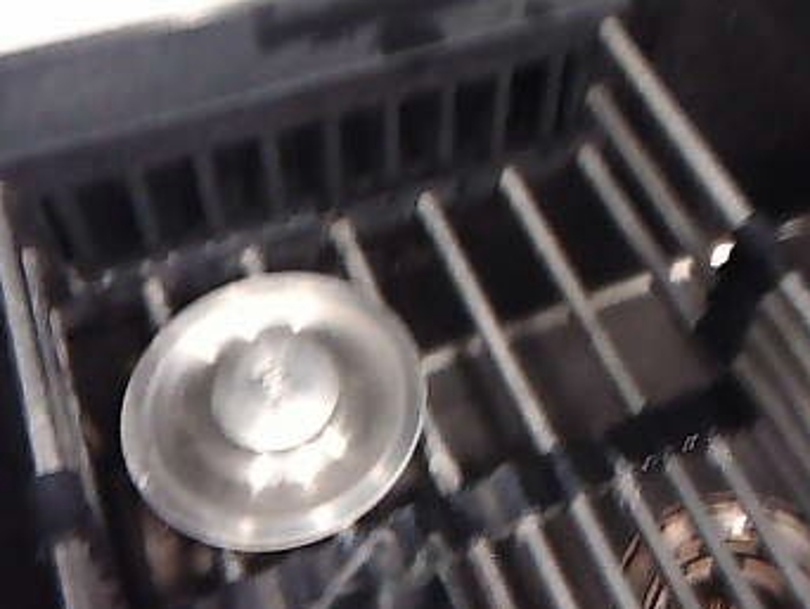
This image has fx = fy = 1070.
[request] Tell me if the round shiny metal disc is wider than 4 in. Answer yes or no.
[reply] No.
